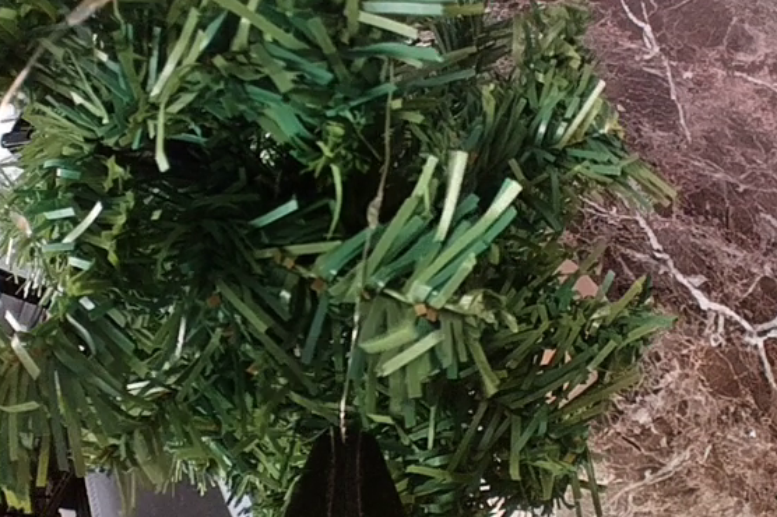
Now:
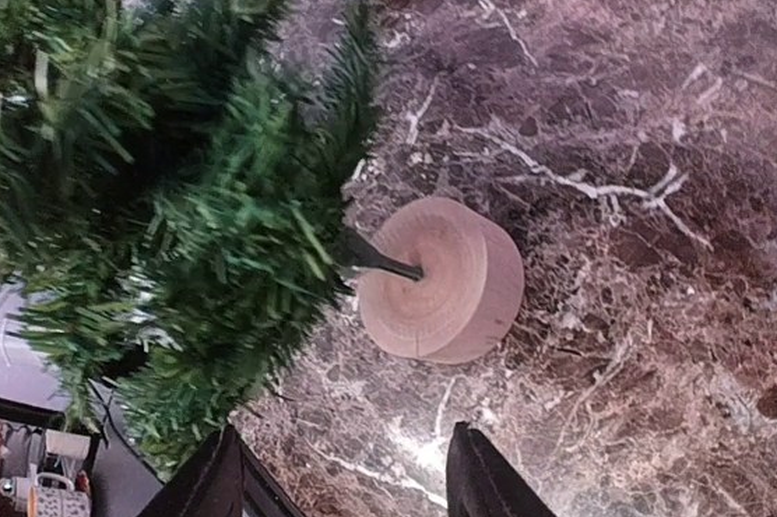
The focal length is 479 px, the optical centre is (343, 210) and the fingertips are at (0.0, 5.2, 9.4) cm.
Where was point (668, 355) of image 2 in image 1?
[713, 481]
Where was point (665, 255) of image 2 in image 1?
[745, 392]
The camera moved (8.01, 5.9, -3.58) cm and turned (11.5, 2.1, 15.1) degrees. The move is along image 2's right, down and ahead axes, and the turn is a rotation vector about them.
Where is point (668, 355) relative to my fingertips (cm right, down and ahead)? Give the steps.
Same point in image 1: (713, 481)
Lens distortion: too large to triangulate
Depth by eye ≈ 21.1 cm
Right of the camera ≈ 17.7 cm
Down from the camera ≈ 7.9 cm
Offset = (right, down, depth) − fingertips = (17.7, 7.9, 21.1) − (0.0, 5.2, 9.4) = (17.7, 2.7, 11.7) cm
If I closed now, would that point be between the fingertips? no
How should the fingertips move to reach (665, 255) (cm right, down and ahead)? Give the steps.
Same point in image 1: (745, 392)
Lens distortion: too large to triangulate
Depth by eye ≈ 23.1 cm
Right of the camera ≈ 18.5 cm
Down from the camera ≈ 2.5 cm
Offset = (right, down, depth) − fingertips = (18.5, 2.5, 23.1) − (0.0, 5.2, 9.4) = (18.5, -2.7, 13.7) cm
If I closed now, would that point be between the fingertips? no
